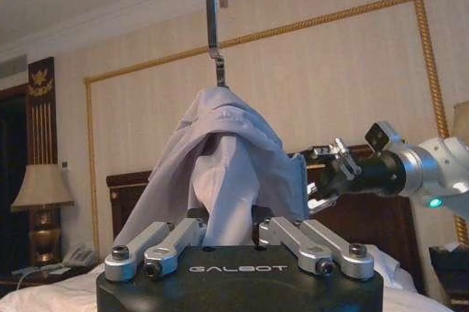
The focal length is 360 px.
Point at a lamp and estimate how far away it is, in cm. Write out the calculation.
Pixel: (42, 194)
Edge pixels: (30, 253), (51, 164)
Size in pixels = √((51 − 30)² + (253 − 164)²) = 91 px
True size ≈ 67.9 cm
Distance = focal length × true size ÷ size in pixels = 360 × 67.9 ÷ 91 = 268.6 cm
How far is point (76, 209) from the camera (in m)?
2.807
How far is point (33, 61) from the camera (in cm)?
316.0
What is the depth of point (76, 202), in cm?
281.4
